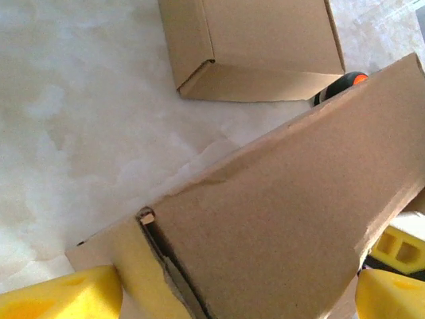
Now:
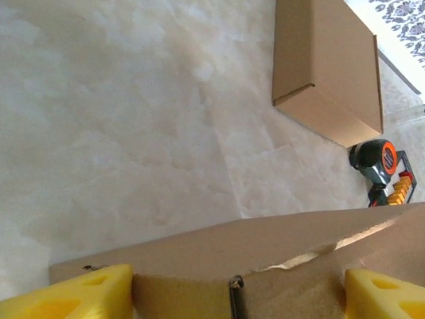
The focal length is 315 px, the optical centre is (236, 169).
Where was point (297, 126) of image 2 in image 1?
[226, 106]
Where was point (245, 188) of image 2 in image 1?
hidden
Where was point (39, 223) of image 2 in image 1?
out of view
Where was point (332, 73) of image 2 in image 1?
[242, 25]
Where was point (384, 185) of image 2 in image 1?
hidden
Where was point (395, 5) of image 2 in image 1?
out of view
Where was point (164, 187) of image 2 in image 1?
hidden
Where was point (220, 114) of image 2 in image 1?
[95, 151]
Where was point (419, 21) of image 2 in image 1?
out of view
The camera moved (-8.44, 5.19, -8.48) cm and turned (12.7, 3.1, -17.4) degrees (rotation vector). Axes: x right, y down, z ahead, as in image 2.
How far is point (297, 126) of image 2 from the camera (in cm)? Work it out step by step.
Same point in image 1: (226, 106)
Lens distortion: small
Corrected for the turn = (226, 106) rotated by (-12.7, -3.1, 17.4) degrees = (218, 173)
Shift in x = 218 - 297 = -79 px
Pixels from centre = 218 - 236 = -18 px
Depth = (focal length × move right - pixels from centre × move ahead) / shift = (315 × (-8.44) - (-18) × (-8.48)) / (-79) = (-2658.6 - 152.64) / (-79) = -2811.24 / (-79) = 35.6 cm
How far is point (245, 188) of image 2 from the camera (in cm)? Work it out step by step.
Same point in image 1: hidden, so can't triangulate
Depth ≈ 28.5 cm
